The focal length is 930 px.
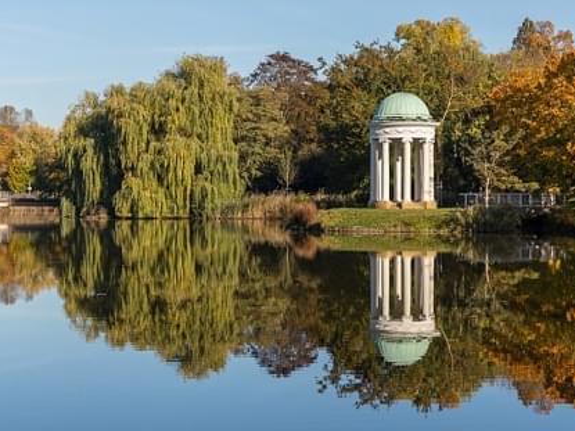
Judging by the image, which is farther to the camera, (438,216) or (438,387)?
(438,216)

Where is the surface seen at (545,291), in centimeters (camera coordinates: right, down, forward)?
(544, 161, 1960)

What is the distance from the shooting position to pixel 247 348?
13.7 metres

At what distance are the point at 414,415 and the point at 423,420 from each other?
219 mm

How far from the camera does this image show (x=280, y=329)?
15302mm

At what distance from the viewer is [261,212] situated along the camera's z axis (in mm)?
53997

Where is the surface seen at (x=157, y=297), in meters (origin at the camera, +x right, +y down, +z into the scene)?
(-2.70, 1.69, 19.23)

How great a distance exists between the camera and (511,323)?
15.5 m

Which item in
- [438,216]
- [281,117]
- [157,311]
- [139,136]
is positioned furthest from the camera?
[281,117]

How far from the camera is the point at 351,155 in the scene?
174 feet

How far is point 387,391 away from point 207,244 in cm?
2373

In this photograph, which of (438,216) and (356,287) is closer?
(356,287)

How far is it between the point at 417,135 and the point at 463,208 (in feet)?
17.4

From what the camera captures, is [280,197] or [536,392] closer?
[536,392]

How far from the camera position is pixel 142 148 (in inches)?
2036

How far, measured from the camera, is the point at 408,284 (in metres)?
21.2

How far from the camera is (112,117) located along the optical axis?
177 feet

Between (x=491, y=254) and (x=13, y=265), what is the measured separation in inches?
584

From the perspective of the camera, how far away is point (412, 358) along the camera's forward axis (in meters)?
12.8

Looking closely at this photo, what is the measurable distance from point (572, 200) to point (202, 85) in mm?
23460

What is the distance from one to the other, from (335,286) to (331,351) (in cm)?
766

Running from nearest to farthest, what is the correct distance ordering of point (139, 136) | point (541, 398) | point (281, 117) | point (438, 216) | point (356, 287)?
point (541, 398) < point (356, 287) < point (438, 216) < point (139, 136) < point (281, 117)

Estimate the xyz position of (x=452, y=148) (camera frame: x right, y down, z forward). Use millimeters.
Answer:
(8930, -3603, 50307)
